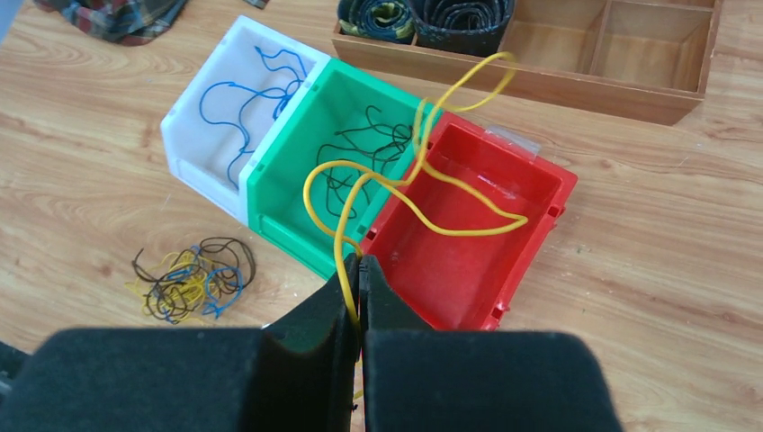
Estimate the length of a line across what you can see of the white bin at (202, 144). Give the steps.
Physical span ≈ 18.3 cm
Edge pixels: (195, 190), (274, 32)
Span in the image = √((274 − 195)² + (190 − 32)²) = 177 px
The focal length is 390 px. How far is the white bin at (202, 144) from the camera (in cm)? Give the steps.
Distance = focal length × physical span ÷ span in the image = 390 × 18.3 ÷ 177 = 40.3 cm
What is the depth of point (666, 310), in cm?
33.0
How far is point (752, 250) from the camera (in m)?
0.328
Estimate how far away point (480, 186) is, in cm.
38.3
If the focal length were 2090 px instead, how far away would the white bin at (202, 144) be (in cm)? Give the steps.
Distance = focal length × physical span ÷ span in the image = 2090 × 18.3 ÷ 177 = 216.1 cm
